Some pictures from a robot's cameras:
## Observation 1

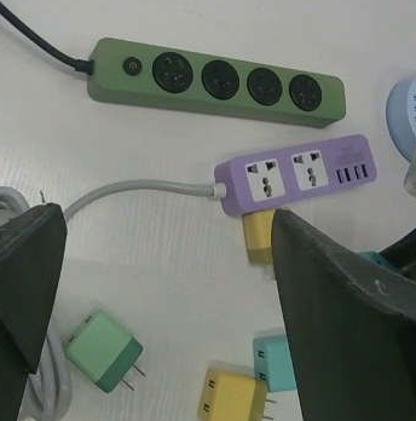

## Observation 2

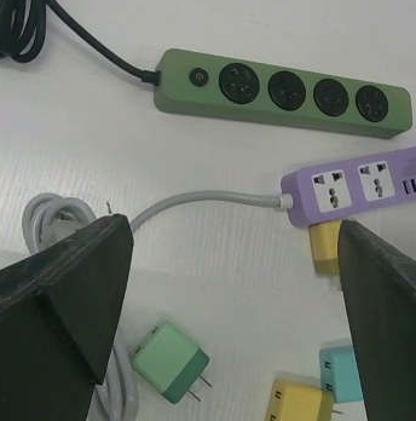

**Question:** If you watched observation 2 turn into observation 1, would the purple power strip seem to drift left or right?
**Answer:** left

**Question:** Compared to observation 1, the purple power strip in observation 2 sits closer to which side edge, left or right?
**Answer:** right

